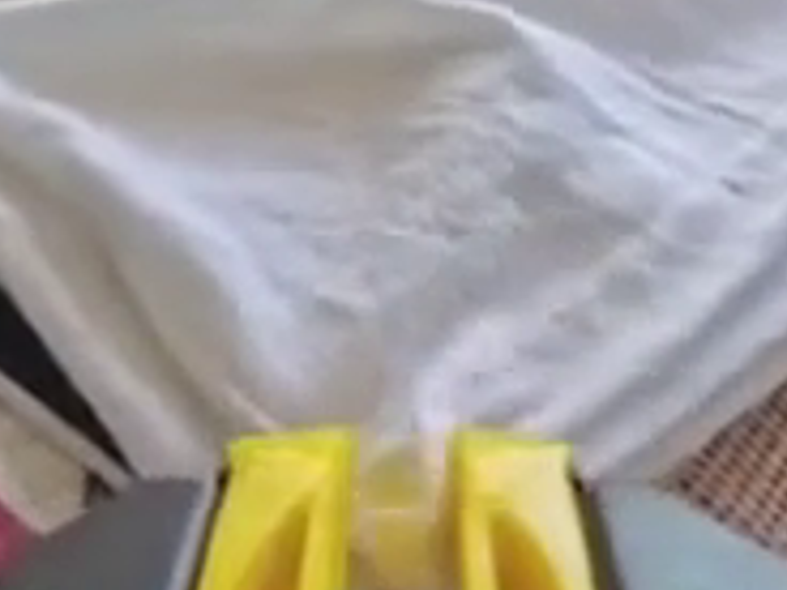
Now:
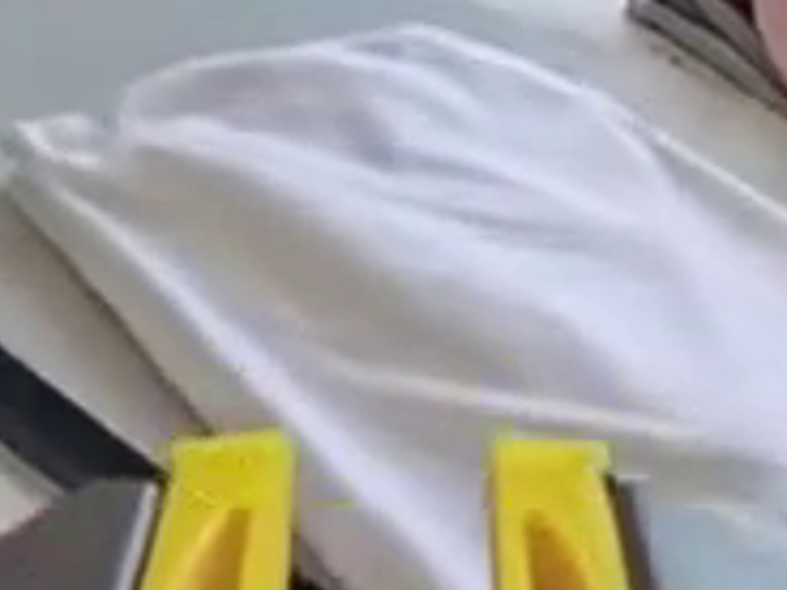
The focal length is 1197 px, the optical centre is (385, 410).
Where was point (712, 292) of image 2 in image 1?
out of view
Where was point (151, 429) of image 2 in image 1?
out of view
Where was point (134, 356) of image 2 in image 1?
out of view
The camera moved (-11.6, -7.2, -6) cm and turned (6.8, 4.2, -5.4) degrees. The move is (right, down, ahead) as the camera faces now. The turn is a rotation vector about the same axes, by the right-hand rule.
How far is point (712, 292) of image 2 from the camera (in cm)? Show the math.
Same point in image 1: out of view, so can't triangulate
Depth ≈ 46.5 cm
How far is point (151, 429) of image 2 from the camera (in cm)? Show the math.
Same point in image 1: out of view, so can't triangulate
Depth ≈ 38.7 cm
